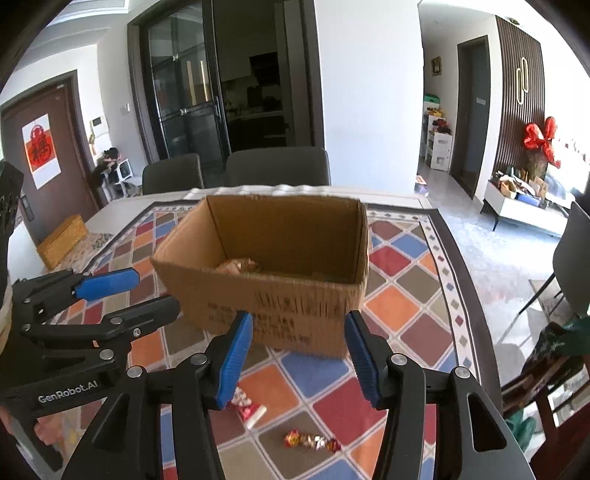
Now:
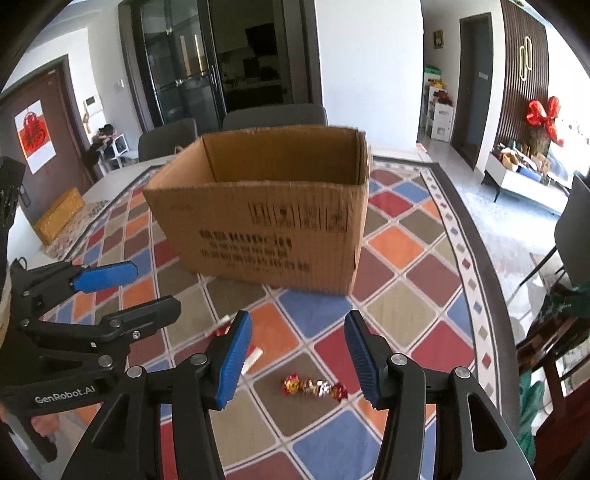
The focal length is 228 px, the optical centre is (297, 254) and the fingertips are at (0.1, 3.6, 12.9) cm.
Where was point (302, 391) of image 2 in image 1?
[301, 444]
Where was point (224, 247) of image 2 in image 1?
[230, 317]
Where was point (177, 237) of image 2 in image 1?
[184, 302]
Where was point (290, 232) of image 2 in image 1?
[293, 315]
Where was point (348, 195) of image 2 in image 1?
[347, 293]
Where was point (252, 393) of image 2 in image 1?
[257, 444]
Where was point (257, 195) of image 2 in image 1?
[263, 287]
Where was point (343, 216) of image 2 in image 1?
[342, 308]
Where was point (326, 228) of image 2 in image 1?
[325, 316]
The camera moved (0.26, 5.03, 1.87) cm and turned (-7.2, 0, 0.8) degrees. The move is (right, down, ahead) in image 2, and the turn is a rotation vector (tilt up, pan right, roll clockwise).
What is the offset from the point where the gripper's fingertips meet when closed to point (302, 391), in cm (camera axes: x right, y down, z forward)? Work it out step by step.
In image 1: (301, 444)
Lens distortion: too large to triangulate
Depth ≈ 19.3 cm
Right of the camera ≈ 0.4 cm
Down from the camera ≈ 13.3 cm
From the fingertips = (right, down, depth) - fingertips = (0.4, 13.3, 19.3) - (0.1, 3.6, 12.9) = (0.3, 9.7, 6.4) cm
If I closed now, would that point be between the fingertips? no
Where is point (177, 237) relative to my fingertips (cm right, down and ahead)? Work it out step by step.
In image 1: (184, 302)
Lens distortion: too large to triangulate
Depth ≈ 24.7 cm
Right of the camera ≈ -14.6 cm
Down from the camera ≈ -2.0 cm
From the fingertips = (right, down, depth) - fingertips = (-14.6, -2.0, 24.7) - (0.1, 3.6, 12.9) = (-14.7, -5.6, 11.8) cm
If I closed now, would that point be between the fingertips? no
